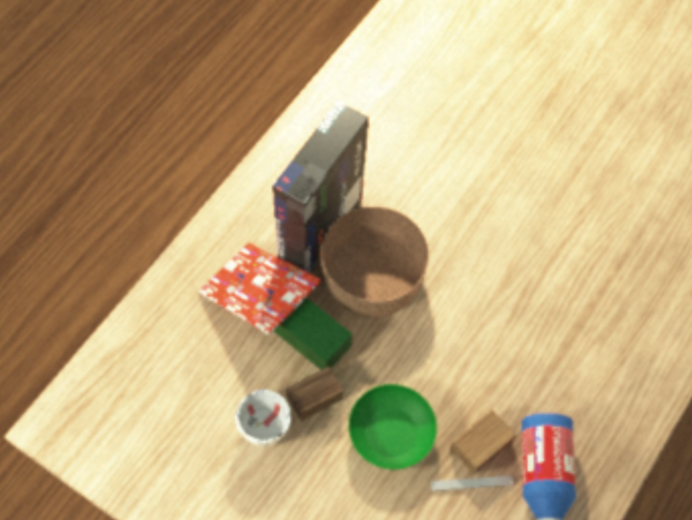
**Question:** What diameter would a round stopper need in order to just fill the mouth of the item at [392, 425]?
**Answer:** around 101 millimeters

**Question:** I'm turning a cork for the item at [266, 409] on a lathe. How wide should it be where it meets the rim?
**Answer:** around 58 millimeters

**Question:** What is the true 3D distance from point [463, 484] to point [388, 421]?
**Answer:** around 114 millimeters

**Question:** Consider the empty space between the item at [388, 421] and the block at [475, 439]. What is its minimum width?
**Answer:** around 19 millimeters

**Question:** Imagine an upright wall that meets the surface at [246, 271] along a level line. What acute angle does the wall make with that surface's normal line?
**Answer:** around 24°

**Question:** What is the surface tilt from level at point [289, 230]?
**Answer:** around 90°

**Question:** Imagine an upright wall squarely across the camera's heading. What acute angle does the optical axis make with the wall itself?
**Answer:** around 28°

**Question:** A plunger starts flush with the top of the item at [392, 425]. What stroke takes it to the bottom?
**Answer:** around 24 millimeters

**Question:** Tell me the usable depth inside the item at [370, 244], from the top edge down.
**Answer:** around 58 millimeters

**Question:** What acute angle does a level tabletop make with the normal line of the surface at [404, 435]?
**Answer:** around 89°

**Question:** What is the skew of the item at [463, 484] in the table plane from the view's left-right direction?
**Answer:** around 5°

